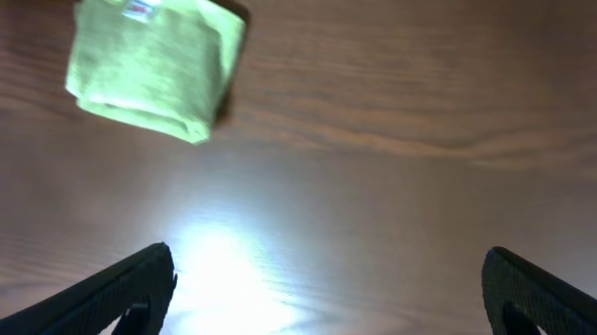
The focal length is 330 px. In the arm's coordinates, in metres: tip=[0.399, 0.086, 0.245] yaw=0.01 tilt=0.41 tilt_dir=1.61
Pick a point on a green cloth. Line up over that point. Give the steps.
Green cloth: at (150, 68)
Where the gripper would land: (328, 178)
Error right in the picture ≈ -0.162 m
Error up in the picture ≈ 0.104 m
Picture right, in the arm's axes = (cos(yaw), sin(yaw)) = (cos(0.01), sin(0.01)) = (1.000, 0.010)
Picture up, in the arm's axes = (-sin(yaw), cos(yaw)) = (-0.010, 1.000)
Move = error right · picture right + error up · picture up = -0.162 · (1.000, 0.010) + 0.104 · (-0.010, 1.000) = (-0.163, 0.102) m
Goal = tip + move = (0.399, 0.086) + (-0.163, 0.102) = (0.236, 0.188) m
Length of the move = √((-0.163)² + 0.102²) = 0.192 m
Lined up before the move (within 0.02 m)? 0.192 ≥ 0.02, so no
